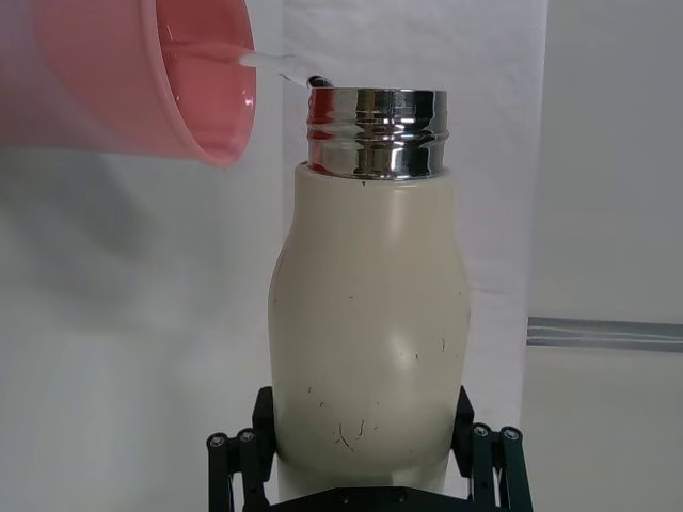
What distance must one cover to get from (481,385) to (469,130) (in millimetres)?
322

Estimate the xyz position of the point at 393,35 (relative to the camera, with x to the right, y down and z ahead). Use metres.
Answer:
(0.057, -0.273, 0.501)

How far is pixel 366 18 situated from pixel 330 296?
0.484 meters

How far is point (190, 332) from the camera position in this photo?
0.890 ft

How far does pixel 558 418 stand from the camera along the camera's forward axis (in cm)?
75.8

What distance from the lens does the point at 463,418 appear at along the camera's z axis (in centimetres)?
15.5

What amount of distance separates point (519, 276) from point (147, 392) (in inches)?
17.10

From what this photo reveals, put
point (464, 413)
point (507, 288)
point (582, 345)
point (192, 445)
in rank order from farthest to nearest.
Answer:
point (582, 345), point (507, 288), point (192, 445), point (464, 413)

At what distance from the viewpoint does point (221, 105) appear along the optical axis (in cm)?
15.2

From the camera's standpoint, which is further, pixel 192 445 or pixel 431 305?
pixel 192 445

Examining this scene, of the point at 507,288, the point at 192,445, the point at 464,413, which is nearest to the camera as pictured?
the point at 464,413

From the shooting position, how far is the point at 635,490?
30.09 inches

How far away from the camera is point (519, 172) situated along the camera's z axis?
499 mm

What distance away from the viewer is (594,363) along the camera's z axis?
0.735m

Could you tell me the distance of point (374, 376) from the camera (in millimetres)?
132

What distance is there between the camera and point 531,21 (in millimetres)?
477

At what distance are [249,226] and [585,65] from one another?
24.24 inches

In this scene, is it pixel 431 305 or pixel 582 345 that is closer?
pixel 431 305

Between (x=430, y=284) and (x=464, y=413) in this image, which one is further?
(x=464, y=413)

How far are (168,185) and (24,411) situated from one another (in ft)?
0.443

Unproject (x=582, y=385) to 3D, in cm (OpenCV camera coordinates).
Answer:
(42.1, 22.0, 74.4)

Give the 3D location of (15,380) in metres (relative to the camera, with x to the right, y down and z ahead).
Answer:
(-0.119, 0.042, 0.150)

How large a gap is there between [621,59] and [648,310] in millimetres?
414
